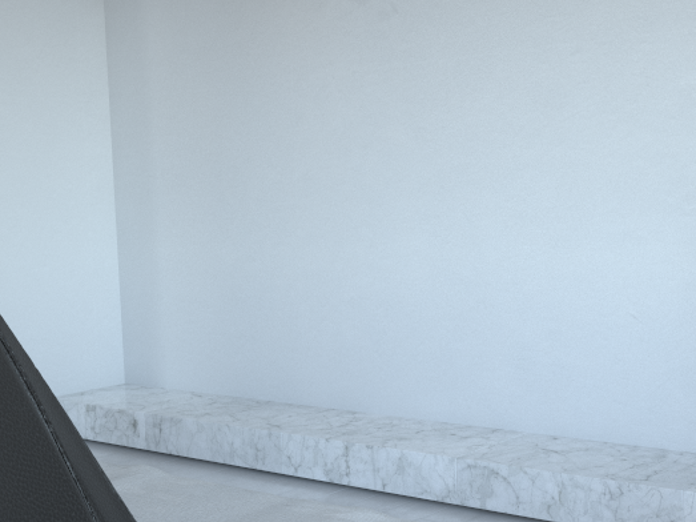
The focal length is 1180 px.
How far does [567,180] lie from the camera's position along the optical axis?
3.45 meters

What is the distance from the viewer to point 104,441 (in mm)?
4327

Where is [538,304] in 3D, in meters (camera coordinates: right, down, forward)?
(0.57, 0.13, 3.55)

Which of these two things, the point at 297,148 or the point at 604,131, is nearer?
the point at 604,131

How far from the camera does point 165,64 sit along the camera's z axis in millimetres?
4526

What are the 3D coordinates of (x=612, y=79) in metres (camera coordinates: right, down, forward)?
(0.74, -0.51, 3.34)

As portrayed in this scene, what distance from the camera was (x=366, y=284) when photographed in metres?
3.97

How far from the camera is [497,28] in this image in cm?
357

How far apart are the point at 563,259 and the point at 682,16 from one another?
76 centimetres

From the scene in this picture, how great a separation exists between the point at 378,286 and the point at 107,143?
1459 millimetres

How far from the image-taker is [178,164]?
4.52 m

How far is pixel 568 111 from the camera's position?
3435mm

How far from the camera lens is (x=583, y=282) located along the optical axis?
345 centimetres

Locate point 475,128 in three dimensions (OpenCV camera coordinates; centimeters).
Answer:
(39, -41, 365)

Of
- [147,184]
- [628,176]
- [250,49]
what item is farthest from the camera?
[147,184]

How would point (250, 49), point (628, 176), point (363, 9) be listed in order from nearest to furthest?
point (628, 176) → point (363, 9) → point (250, 49)

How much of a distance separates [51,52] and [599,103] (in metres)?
2.22

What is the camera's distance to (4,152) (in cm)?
438

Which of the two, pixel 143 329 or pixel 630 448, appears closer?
pixel 630 448

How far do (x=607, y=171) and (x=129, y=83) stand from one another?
6.91ft

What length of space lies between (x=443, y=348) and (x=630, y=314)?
66 cm

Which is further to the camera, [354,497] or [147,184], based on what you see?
[147,184]

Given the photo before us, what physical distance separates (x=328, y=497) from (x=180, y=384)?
1.27 m
